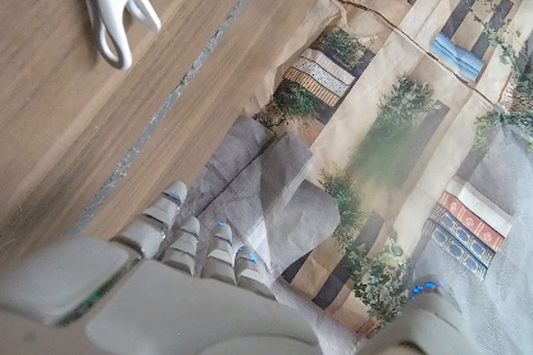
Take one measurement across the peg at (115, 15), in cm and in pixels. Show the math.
Real size: about 3.1 cm
Edges: (91, 22), (152, 6)
Size in the image = sqrt((152 - 91)^2 + (22 - 6)^2) = 63 px
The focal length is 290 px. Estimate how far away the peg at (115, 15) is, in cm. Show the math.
Depth = focal length * real size / size in the image = 290 * 3.1 / 63 = 14.3 cm
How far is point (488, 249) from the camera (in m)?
0.543
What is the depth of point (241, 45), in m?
0.360
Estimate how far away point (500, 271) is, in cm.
53.9
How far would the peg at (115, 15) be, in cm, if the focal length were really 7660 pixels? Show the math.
Depth = focal length * real size / size in the image = 7660 * 3.1 / 63 = 376.9 cm
